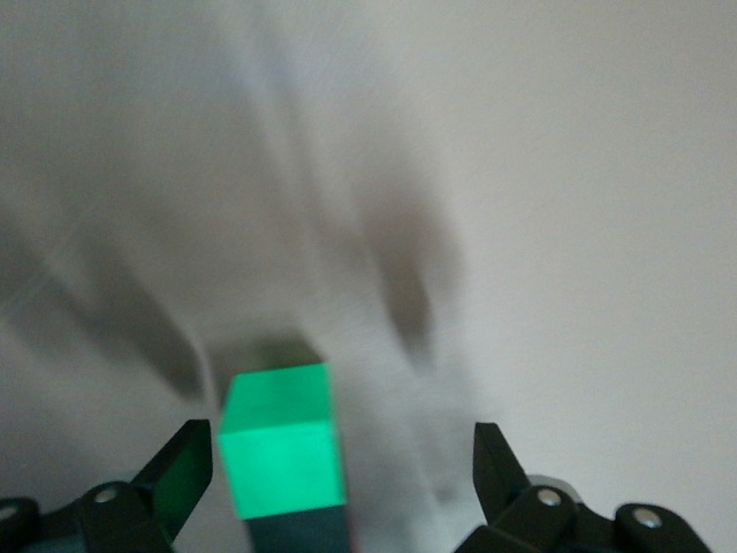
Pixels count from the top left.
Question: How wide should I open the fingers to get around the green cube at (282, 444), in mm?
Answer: About 34 millimetres.

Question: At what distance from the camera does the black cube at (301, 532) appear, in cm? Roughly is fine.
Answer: Roughly 15 centimetres from the viewpoint.

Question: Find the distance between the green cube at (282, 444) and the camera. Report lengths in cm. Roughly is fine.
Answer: 13 centimetres from the camera.

